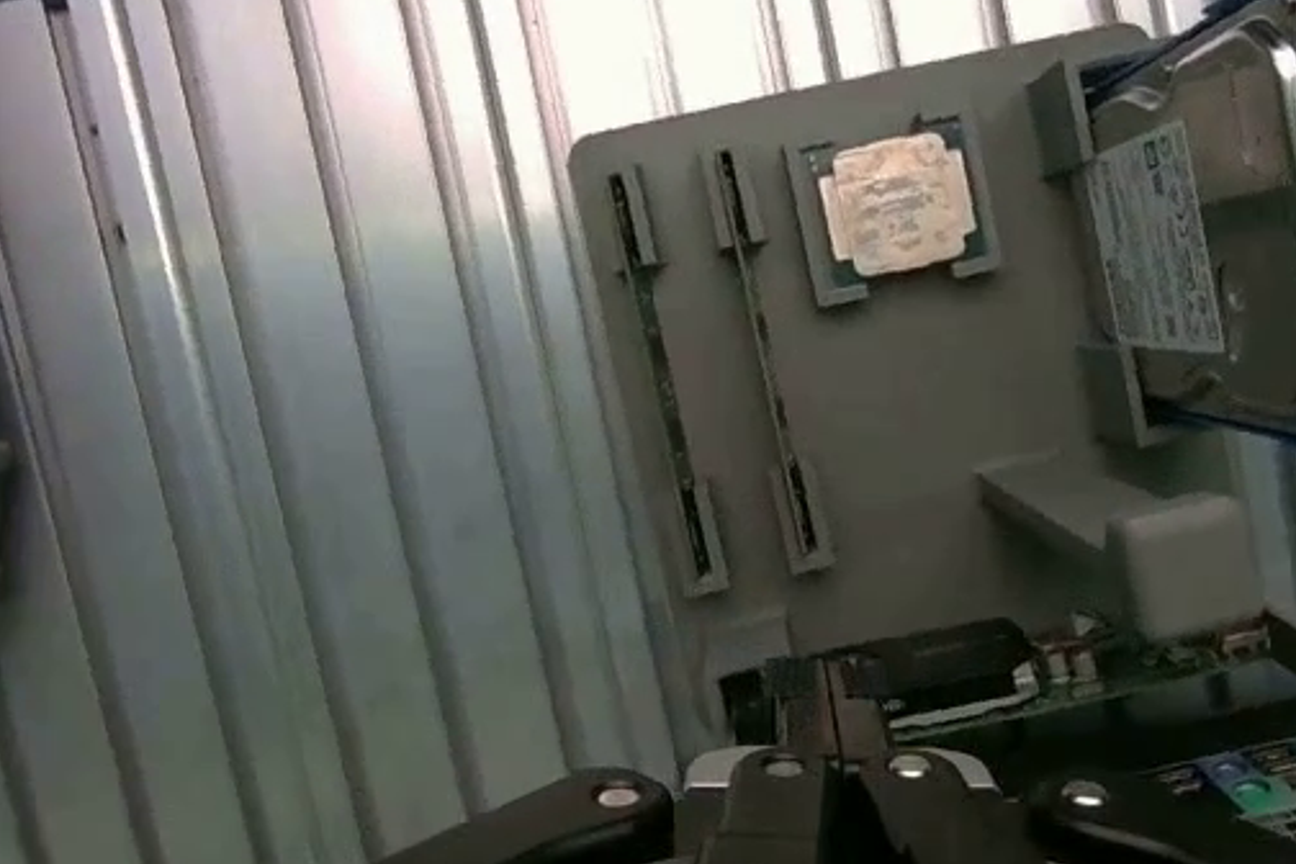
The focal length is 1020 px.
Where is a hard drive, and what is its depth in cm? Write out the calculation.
Location: (1258, 273)
Edge pixels: (1221, 18), (1288, 435)
Apparent span = sqrt((1288 - 1221)^2 + (435 - 18)^2) = 422 px
Actual span: about 10.1 cm
Distance = focal length * actual span / apparent span = 1020 * 10.1 / 422 = 24.4 cm
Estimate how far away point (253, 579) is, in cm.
35.8
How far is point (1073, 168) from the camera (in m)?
0.329
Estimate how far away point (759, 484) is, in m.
0.352
